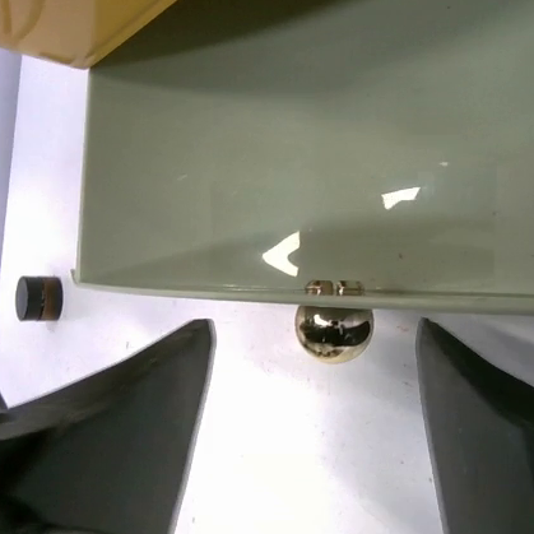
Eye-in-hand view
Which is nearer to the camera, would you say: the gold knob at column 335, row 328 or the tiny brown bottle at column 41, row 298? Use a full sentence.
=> Looking at the gold knob at column 335, row 328 and the tiny brown bottle at column 41, row 298, the camera sits closer to the gold knob.
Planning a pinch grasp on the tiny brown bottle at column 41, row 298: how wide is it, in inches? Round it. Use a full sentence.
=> Width-wise, the tiny brown bottle at column 41, row 298 comes in at 2in.
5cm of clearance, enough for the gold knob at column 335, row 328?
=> Yep.
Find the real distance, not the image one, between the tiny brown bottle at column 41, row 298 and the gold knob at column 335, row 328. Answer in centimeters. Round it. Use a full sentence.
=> The distance separating the tiny brown bottle at column 41, row 298 and the gold knob at column 335, row 328 is roughly 46cm.
